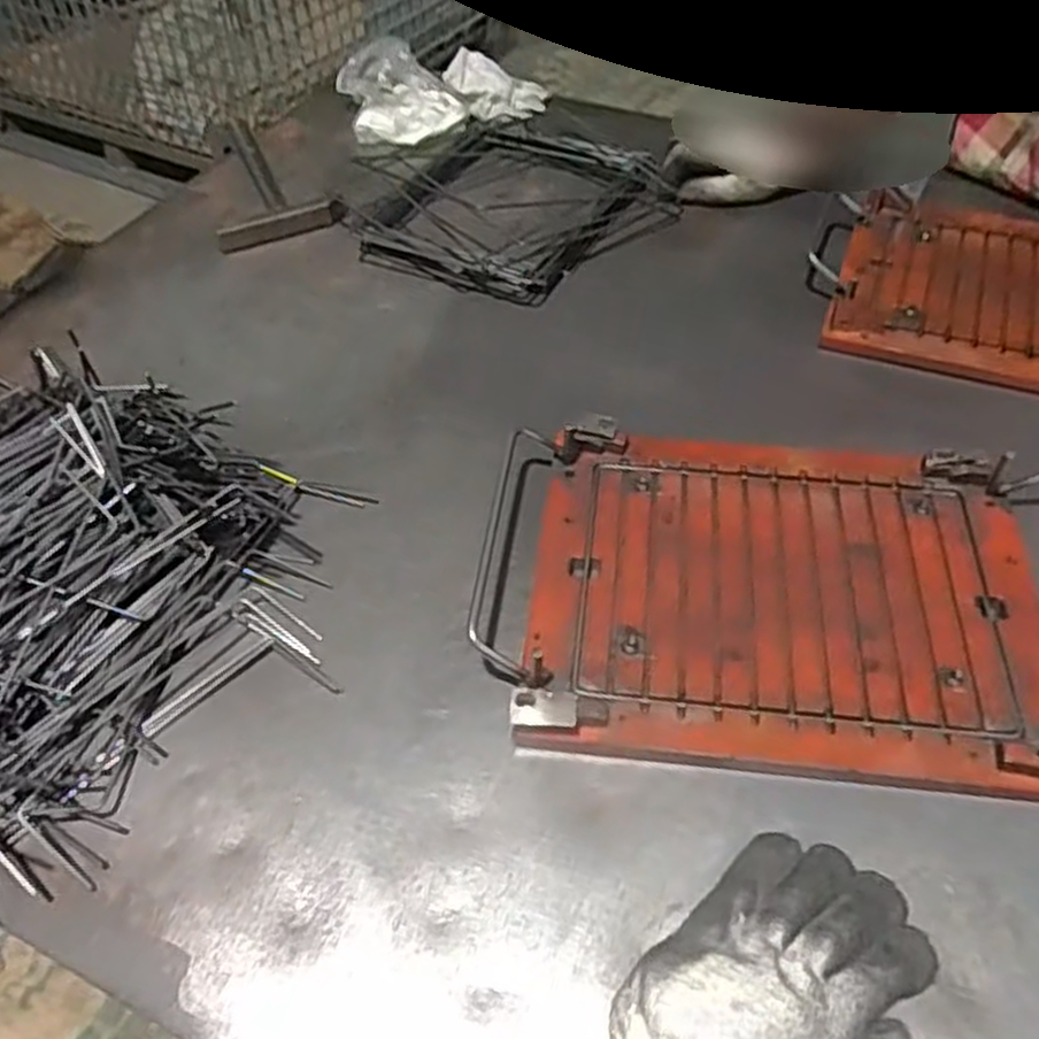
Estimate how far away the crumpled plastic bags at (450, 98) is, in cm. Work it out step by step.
Endpoints: (336, 91), (548, 92)
Physical size: about 23.7 cm
Size in the image = sqrt((548 - 336)^2 + (92 - 91)^2) = 212 px
Focal length: about 900 px
Distance from the camera = focal length * physical size / size in the image = 900 * 23.7 / 212 = 100.6 cm
